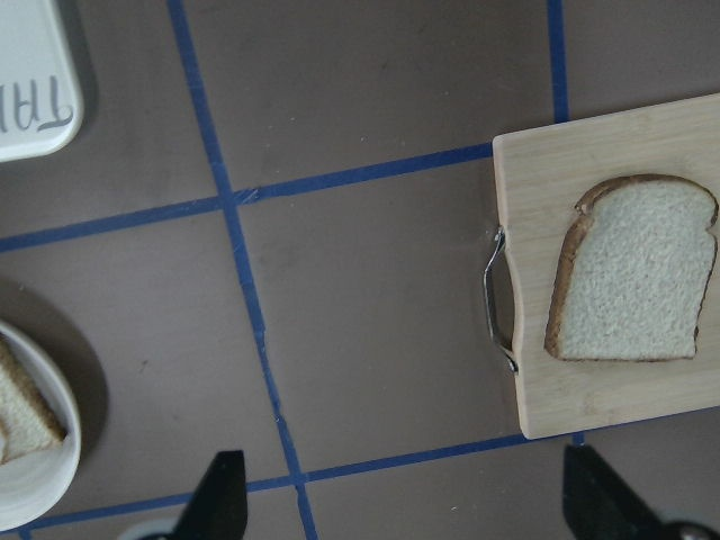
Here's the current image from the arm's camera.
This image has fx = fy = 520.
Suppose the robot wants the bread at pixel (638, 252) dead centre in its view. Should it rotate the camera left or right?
right

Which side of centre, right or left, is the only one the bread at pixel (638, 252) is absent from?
left

